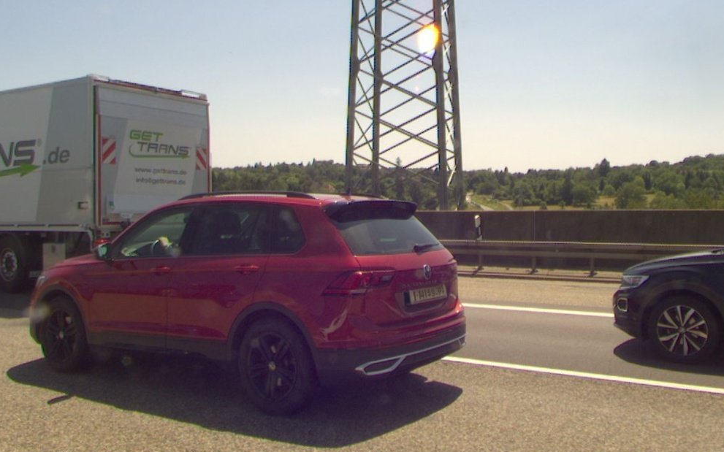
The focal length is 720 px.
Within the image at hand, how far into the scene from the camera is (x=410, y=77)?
145ft

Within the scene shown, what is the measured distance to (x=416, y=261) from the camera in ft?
18.0

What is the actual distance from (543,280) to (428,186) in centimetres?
2940

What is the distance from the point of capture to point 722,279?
670cm

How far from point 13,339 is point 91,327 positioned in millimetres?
2800

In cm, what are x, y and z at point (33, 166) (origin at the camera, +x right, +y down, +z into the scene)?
(-585, -102, 1310)

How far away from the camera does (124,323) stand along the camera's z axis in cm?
633

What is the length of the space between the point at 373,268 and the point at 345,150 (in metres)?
40.7

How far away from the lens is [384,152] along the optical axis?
5100 centimetres

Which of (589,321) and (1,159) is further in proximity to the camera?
(1,159)

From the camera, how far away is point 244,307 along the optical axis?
553 cm

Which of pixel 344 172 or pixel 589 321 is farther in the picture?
pixel 344 172

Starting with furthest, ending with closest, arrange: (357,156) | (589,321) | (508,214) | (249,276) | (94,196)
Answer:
(357,156) > (508,214) > (94,196) > (589,321) > (249,276)

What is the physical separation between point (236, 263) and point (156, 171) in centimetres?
818

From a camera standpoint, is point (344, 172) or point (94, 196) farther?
point (344, 172)

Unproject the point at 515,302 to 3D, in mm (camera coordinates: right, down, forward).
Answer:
(2549, 1218, 11824)

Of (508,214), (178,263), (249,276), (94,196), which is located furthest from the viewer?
(508,214)

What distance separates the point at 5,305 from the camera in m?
11.8

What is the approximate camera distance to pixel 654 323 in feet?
23.1

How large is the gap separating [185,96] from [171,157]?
1184 mm

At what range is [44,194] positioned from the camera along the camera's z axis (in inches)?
507

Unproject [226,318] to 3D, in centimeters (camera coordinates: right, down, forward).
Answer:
(-104, 68, 559)

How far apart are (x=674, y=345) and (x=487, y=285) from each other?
257 inches
